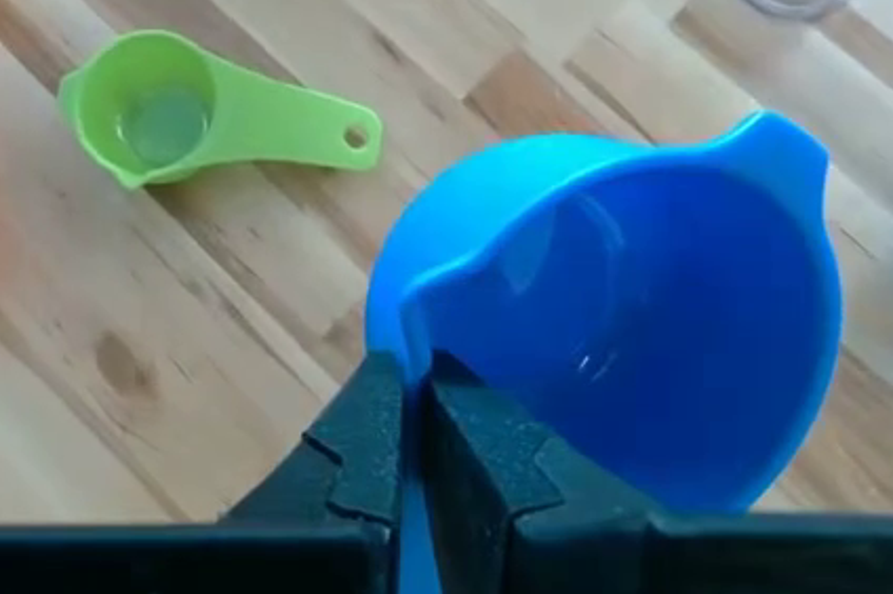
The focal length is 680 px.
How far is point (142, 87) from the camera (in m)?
0.316
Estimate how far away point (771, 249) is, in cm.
11.9
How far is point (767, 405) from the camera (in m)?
0.123
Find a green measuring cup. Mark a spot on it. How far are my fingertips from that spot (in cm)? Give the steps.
Where the fingertips would meet: at (412, 379), depth ≈ 10.9 cm
Green measuring cup: at (171, 112), depth ≈ 32.4 cm
Ahead = object depth - fingertip depth = 32.4 - 10.9 = 21.5 cm
Right of the fingertips ≈ -9.3 cm
Down from the fingertips ≈ -9.0 cm
Straight-line distance = √(ahead² + right² + down²) = √(21.5² + (-9.3)² + (-9.0)²) = 25.1 cm
